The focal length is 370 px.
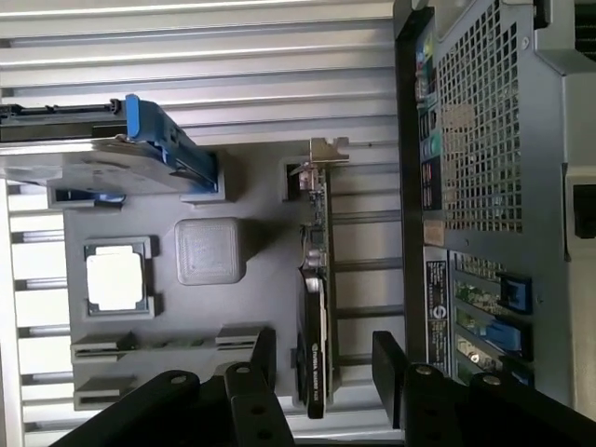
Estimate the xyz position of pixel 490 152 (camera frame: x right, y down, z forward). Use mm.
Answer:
(98, -38, 184)

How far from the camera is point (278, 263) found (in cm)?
29.2

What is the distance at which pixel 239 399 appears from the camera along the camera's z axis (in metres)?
0.087

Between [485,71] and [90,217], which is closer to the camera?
[485,71]

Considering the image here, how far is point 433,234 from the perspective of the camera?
0.863ft

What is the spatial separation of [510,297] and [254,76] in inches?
9.58

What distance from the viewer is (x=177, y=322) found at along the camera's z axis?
0.291m

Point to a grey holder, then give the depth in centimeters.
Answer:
(256, 200), 29.1 centimeters

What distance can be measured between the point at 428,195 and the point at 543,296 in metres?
0.134

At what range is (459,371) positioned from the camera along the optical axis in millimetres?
274

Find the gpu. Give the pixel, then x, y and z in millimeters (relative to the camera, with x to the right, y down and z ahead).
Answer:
(318, 279), at (13, 32, 225)

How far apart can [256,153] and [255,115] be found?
33mm

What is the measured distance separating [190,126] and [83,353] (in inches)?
7.58

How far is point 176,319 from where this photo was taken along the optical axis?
291 mm

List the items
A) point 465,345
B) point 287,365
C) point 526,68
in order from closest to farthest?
point 526,68
point 465,345
point 287,365

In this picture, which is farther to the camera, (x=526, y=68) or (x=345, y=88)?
(x=345, y=88)

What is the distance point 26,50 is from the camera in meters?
0.301

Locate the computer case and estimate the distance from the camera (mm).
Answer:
(483, 140), 189 mm

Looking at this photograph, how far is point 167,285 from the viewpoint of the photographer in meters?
0.290

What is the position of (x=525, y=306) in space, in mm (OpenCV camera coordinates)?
(97, 34, 154)
